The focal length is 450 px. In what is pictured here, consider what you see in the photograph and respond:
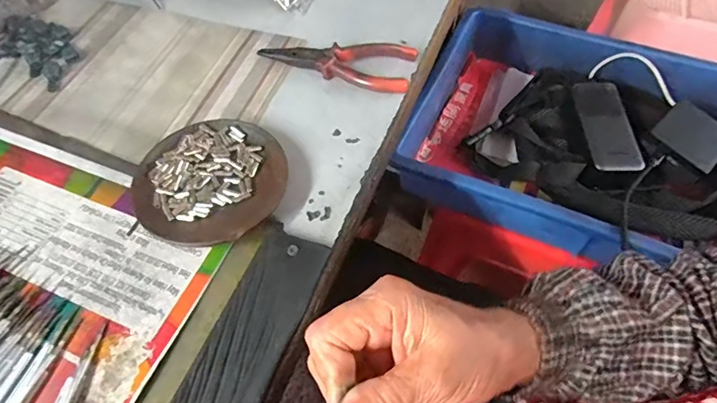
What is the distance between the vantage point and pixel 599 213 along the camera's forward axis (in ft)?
1.650

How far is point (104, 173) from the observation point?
367 mm

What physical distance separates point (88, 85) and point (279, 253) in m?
0.269

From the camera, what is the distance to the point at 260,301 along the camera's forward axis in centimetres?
29.7

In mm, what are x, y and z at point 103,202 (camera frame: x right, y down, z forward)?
(-199, 1, 353)

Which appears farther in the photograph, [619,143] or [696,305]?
[619,143]

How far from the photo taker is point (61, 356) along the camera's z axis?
0.950 feet

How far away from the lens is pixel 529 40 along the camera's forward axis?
1.996 feet

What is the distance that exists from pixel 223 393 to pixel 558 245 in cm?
37.5

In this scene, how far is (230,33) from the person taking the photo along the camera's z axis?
18.31 inches

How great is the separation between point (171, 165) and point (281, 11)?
0.722 ft

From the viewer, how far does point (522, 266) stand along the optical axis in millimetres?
543

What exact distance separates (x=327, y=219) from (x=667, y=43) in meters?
0.764

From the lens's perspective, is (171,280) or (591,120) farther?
(591,120)

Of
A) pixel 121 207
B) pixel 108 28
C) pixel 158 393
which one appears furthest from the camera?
pixel 108 28

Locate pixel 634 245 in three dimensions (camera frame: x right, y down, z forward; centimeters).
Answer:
(25.6, 4.1, 42.0)

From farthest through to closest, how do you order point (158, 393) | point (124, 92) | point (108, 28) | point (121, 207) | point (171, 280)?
point (108, 28) > point (124, 92) > point (121, 207) > point (171, 280) > point (158, 393)

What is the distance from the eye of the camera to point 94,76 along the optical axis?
43.2cm

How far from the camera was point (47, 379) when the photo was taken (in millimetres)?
281

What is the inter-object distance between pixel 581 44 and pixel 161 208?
1.770 ft

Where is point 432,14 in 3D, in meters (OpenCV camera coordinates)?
(0.077, -0.195, 0.471)

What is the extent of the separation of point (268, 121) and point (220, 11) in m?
0.175
